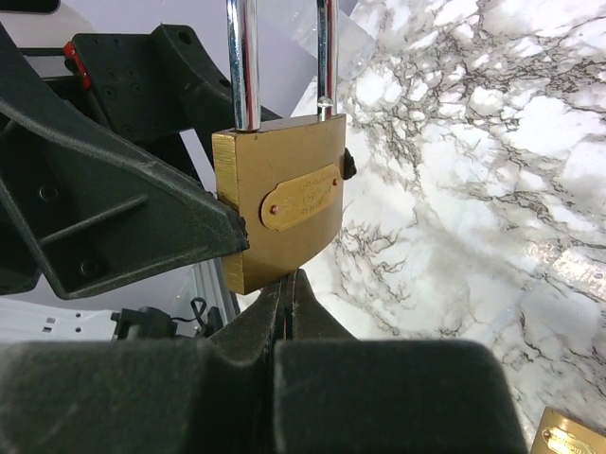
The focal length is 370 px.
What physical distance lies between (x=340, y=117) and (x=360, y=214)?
10.10 inches

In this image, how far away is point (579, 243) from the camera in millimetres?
214

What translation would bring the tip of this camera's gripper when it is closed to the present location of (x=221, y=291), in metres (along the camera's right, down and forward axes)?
(-0.134, 0.084, 0.467)

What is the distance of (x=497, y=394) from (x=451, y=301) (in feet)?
0.84

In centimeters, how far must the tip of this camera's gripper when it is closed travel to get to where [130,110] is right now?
10.7

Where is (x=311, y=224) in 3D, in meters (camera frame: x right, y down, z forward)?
(0.002, -0.002, 0.136)

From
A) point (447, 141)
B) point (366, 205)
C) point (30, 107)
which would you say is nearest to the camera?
point (30, 107)

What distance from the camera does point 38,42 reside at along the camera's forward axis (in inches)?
6.20

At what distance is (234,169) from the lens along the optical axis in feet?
0.33

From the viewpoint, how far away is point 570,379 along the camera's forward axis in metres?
0.19

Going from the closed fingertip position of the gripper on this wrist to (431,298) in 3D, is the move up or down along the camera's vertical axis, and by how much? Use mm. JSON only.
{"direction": "down", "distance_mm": 33}

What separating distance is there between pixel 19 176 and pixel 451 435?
0.15m

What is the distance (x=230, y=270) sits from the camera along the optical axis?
0.381ft

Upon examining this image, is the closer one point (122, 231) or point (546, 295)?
point (122, 231)

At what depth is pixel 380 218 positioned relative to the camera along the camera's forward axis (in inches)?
14.33

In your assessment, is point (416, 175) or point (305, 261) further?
point (416, 175)

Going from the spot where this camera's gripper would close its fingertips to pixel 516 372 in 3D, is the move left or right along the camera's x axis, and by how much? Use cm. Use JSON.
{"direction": "right", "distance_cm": 13.0}

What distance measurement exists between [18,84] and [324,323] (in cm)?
12.3

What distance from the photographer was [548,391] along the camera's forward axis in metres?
0.20

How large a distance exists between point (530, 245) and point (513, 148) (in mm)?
79

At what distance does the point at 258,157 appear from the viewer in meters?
0.11

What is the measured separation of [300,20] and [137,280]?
1.397ft

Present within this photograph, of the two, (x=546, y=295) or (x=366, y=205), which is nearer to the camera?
(x=546, y=295)

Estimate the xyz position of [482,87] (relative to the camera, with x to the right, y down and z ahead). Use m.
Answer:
(0.153, -0.123, 0.320)

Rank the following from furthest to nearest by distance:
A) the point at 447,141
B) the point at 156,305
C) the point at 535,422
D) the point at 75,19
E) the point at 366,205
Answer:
the point at 156,305, the point at 366,205, the point at 447,141, the point at 535,422, the point at 75,19

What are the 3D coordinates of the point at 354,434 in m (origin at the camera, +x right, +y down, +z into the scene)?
(0.004, 0.016, 0.029)

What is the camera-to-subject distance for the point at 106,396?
31 mm
